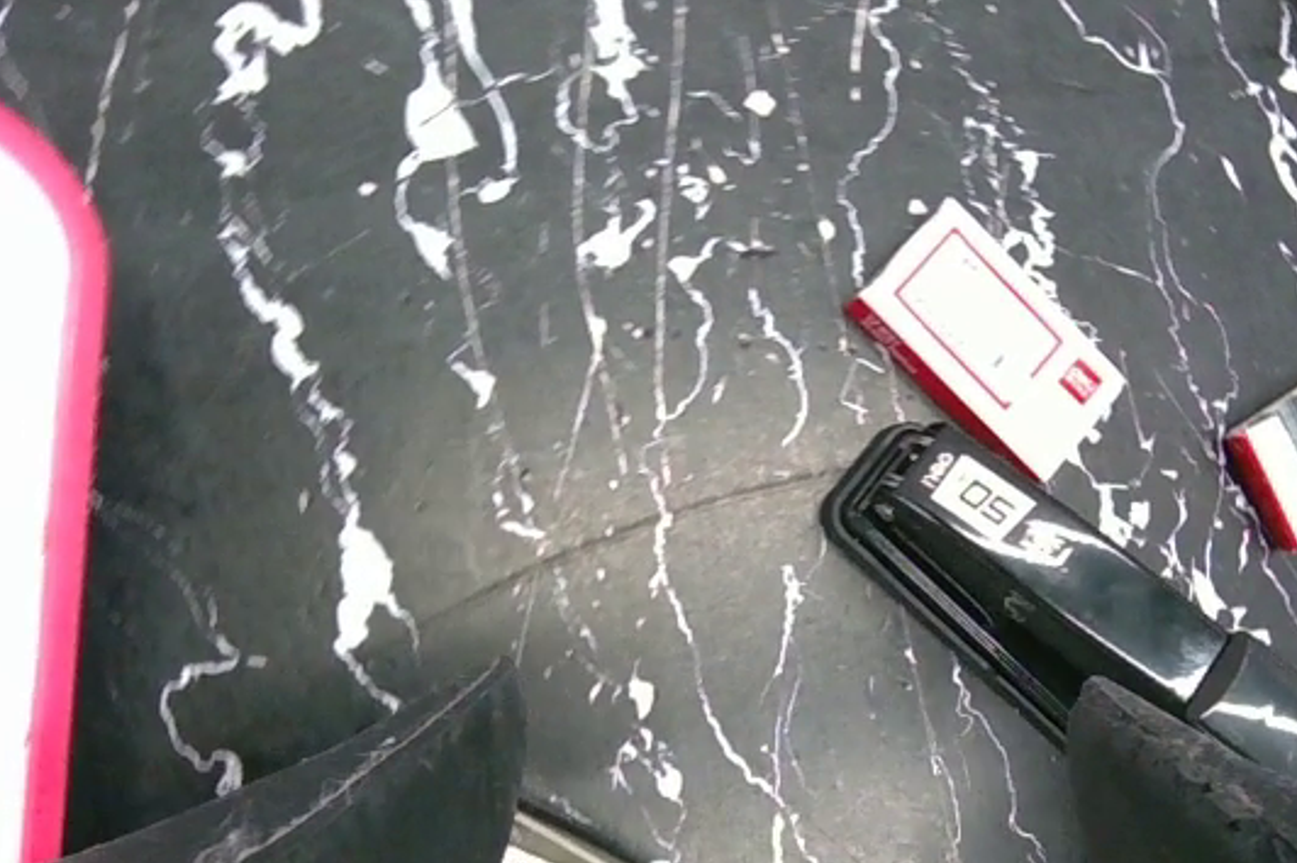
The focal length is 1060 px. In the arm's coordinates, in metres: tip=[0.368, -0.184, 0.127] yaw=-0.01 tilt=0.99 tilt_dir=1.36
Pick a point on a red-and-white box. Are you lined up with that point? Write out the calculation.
Red-and-white box: pixel (978, 335)
Spot straight below the gripper: (663, 676)
Offset right in the picture ≈ 0.079 m
Offset up in the picture ≈ 0.088 m
Picture right, in the arm's axes = (cos(yaw), sin(yaw)) = (cos(-0.01), sin(-0.01)) = (1.000, -0.010)
Picture up, in the arm's axes = (-sin(yaw), cos(yaw)) = (0.010, 1.000)
Move = offset right · picture right + offset up · picture up = 0.079 · (1.000, -0.010) + 0.088 · (0.010, 1.000) = (0.080, 0.087) m
Target = tip + move = (0.368, -0.184) + (0.080, 0.087) = (0.448, -0.097) m
Distance to move = √(0.080² + 0.087²) = 0.118 m
Lined up (within 0.02 m)? 0.118 ≥ 0.02, so no
